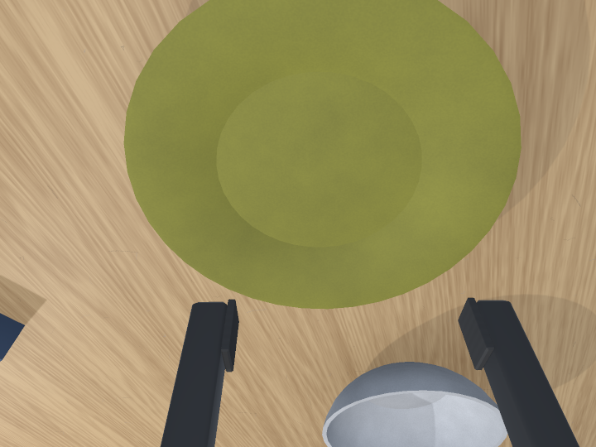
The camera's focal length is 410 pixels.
(1) Do you know how far the fingertips are from the plate at <322, 146>? In centimetres, please. Just the number.
Solution: 8
(2) the bowl at <413, 410> or the point at <119, 17> closer to fingers
Solution: point at <119, 17>
(3) Give the horizontal offset in the image from the fingertips to the point at <139, 87>. In centimetres, please.
Solution: left: 7
(4) lateral delta fingertips to the point at <540, 1>
In centimetres, please.
Solution: right: 7
